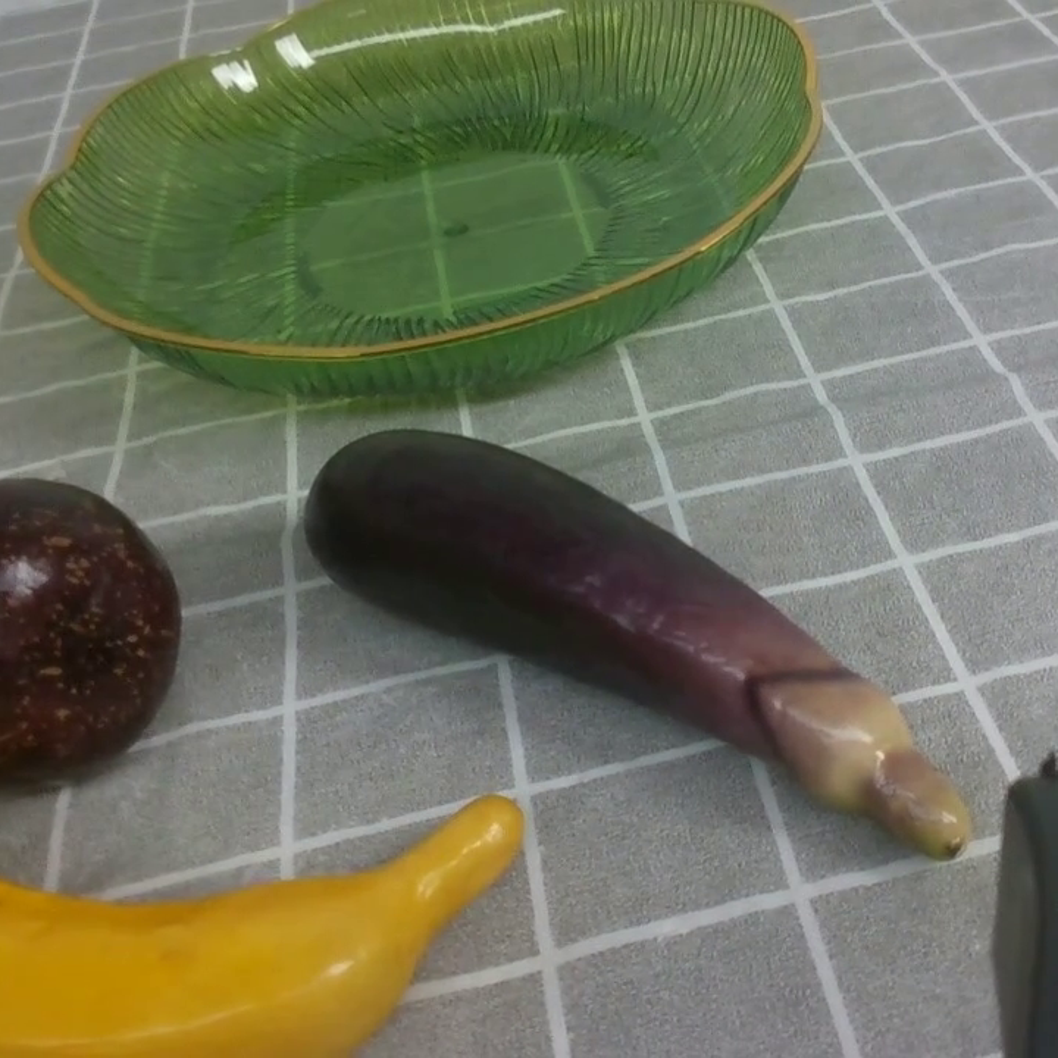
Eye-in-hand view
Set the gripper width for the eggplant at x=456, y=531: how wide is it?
3.3 centimeters
